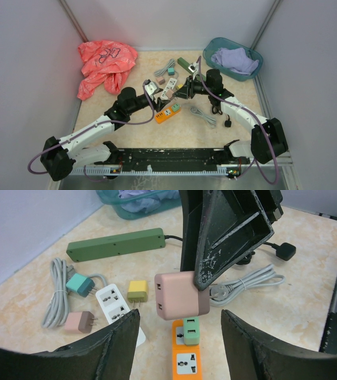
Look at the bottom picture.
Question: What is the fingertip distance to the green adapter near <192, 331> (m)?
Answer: The fingertips are 0.151 m from the green adapter near <192, 331>.

